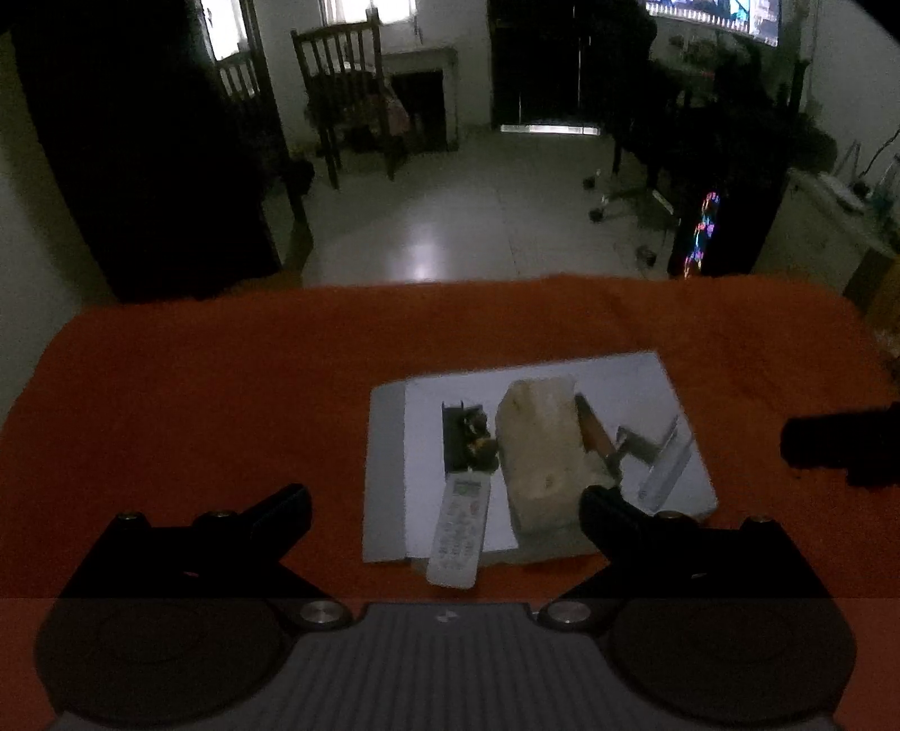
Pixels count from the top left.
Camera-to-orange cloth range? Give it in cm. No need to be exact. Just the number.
55
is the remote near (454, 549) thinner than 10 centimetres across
yes
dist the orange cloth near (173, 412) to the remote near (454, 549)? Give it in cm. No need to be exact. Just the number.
47
